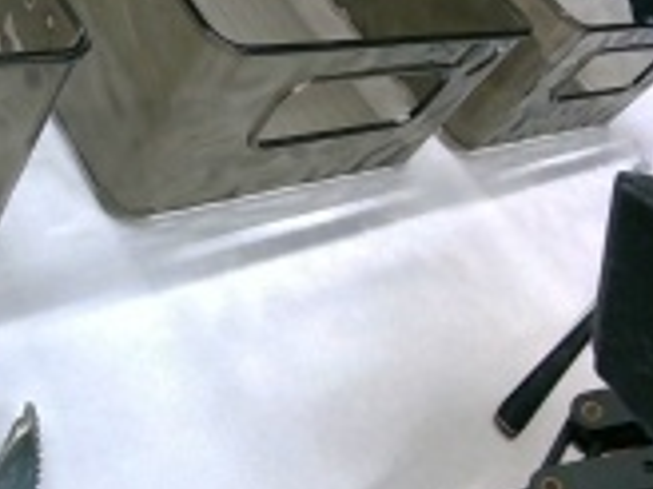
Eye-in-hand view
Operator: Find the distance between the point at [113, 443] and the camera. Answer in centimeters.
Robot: 22.0 cm.
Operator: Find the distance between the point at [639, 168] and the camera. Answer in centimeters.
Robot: 47.9 cm.
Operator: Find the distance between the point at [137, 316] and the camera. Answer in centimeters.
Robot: 24.7 cm.
